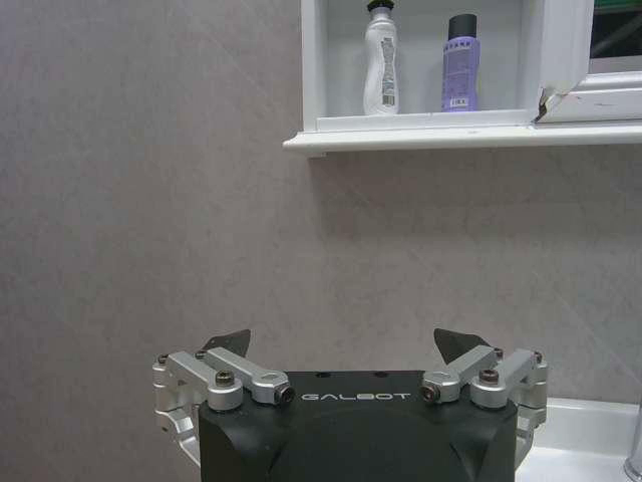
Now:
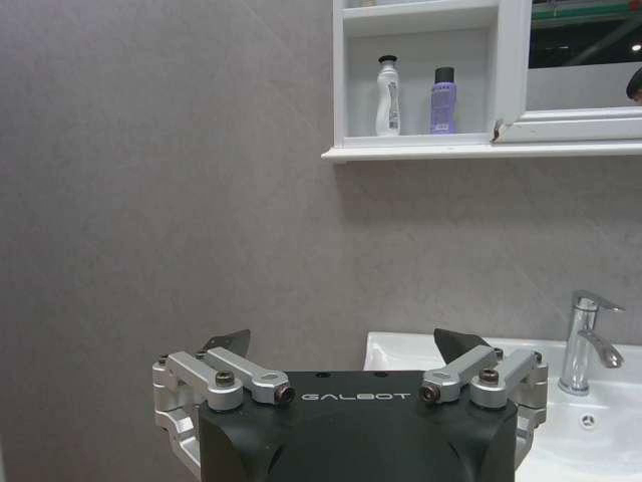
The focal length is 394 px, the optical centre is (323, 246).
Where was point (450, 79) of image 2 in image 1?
[471, 33]
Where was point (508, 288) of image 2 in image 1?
[548, 329]
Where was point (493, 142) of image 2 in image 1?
[536, 121]
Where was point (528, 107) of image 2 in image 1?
[591, 69]
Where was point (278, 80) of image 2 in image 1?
[234, 44]
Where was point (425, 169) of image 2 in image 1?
[434, 164]
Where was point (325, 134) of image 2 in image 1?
[295, 115]
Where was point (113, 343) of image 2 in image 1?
[35, 387]
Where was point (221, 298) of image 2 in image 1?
[165, 333]
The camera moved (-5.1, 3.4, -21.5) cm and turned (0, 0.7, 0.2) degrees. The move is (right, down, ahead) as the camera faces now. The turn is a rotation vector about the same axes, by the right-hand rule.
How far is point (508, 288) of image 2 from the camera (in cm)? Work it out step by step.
Match in image 1: (548, 329)
Lens distortion: small
With the camera's turn undone = (548, 329) rotated by (0, -0.7, -0.2) degrees = (542, 328)
Parallax in y = 328 - 288 = 40 px
Pixels from centre = 328 - 246 = 82 px
Depth = (focal length * move down - pixels from centre * move ahead) / parallax = (394 * 3.4 - 82 * (-21.5)) / 40 = (1339.6 - (-1763)) / 40 = 3102.6 / 40 = 77.6 cm
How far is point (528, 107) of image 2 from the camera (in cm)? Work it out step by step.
Match in image 1: (591, 69)
Lens distortion: small
With the camera's turn undone = (591, 69) rotated by (0, -0.7, -0.2) degrees = (583, 70)
Parallax in x = 583 - 528 = 55 px
Pixels from centre = 583 - 323 = 260 px
Depth = (focal length * move right - pixels from centre * move ahead) / parallax = (394 * (-5.1) - 260 * (-21.5)) / 55 = (-2009.4 - (-5590)) / 55 = 3580.6 / 55 = 65.1 cm
